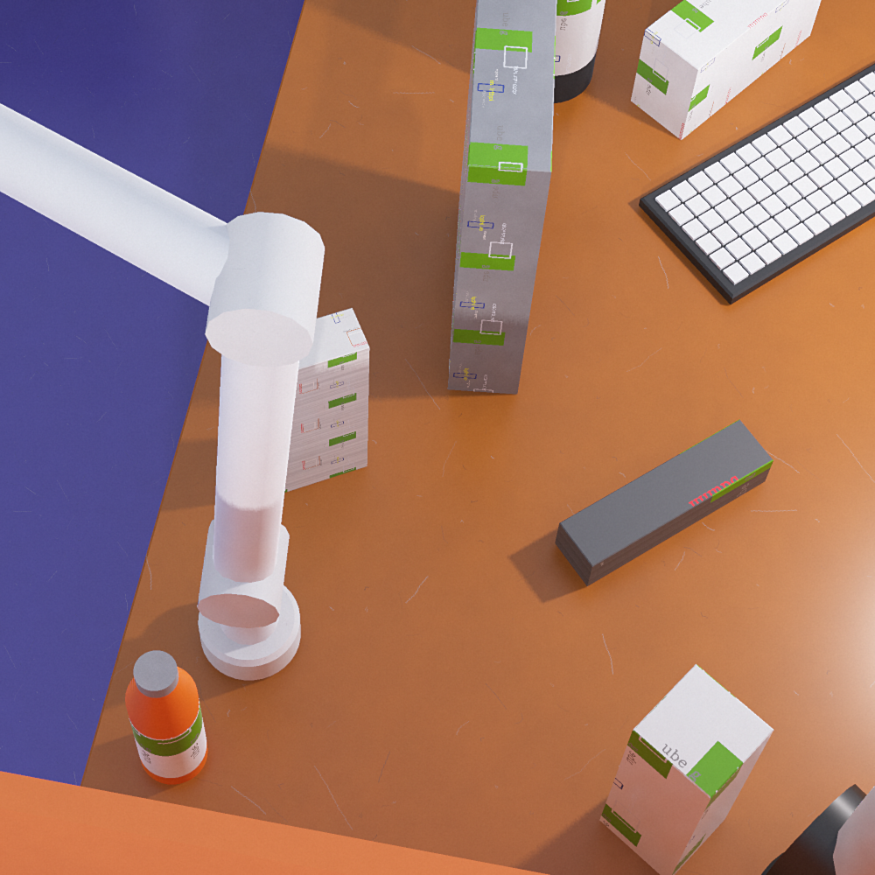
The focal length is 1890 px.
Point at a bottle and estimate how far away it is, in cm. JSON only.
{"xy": [166, 719], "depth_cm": 132.7}
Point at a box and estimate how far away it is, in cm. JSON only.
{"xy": [502, 191], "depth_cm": 136.6}
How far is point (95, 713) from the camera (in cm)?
230.6
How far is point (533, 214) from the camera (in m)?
1.389
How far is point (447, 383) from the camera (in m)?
1.615
